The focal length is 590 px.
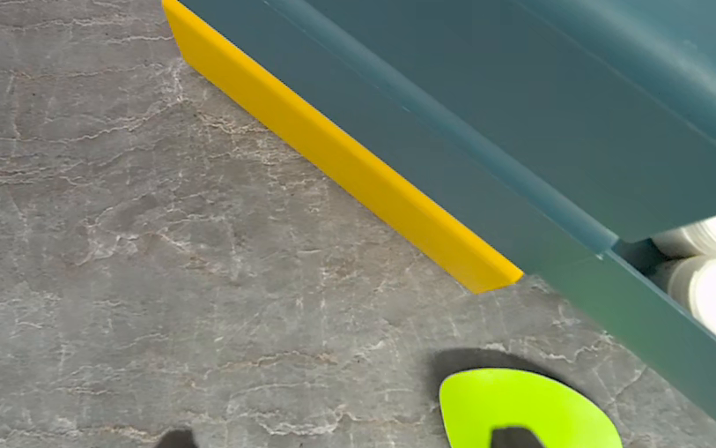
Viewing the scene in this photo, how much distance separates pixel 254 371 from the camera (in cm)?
30.8

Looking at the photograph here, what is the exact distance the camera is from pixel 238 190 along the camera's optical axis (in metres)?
0.32

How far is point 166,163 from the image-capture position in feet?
1.05

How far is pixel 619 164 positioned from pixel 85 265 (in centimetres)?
26.1

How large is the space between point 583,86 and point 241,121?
231 millimetres

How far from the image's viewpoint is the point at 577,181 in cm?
16.6

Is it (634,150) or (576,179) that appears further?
(576,179)

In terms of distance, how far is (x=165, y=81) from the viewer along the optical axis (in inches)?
12.93

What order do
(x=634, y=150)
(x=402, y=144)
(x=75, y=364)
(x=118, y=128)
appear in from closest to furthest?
1. (x=634, y=150)
2. (x=402, y=144)
3. (x=75, y=364)
4. (x=118, y=128)

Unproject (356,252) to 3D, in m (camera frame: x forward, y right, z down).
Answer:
(0.324, -0.001, 0.012)

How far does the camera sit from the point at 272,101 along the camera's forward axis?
0.29 m

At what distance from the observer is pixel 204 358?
306 mm

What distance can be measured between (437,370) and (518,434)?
22.4 cm

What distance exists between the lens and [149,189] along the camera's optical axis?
317 millimetres

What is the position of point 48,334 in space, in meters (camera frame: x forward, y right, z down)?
(0.300, -0.153, 0.049)

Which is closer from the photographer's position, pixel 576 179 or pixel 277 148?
pixel 576 179

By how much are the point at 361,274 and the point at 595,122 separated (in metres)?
0.20
